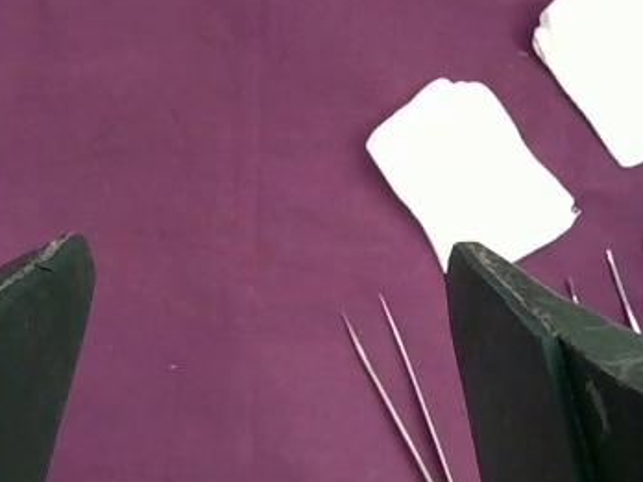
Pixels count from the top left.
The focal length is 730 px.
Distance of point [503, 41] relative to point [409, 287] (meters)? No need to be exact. The distance is about 0.11 m.
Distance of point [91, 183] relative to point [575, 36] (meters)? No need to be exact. The distance is about 0.20 m.
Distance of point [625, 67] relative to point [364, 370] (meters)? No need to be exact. The distance is about 0.15 m.
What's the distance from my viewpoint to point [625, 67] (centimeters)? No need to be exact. Its depth is about 28 cm.
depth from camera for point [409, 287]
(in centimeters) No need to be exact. Its depth is about 28 cm.
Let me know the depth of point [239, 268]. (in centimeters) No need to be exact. The depth is 28 cm.
